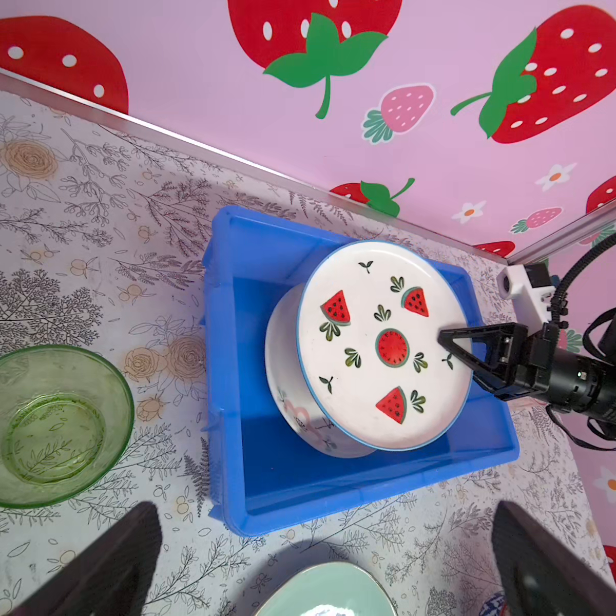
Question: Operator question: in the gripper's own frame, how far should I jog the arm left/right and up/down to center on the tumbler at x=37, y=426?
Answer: It's 218 mm to the left and 94 mm down in the gripper's frame.

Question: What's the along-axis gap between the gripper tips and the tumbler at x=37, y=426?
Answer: Approximately 142 mm.

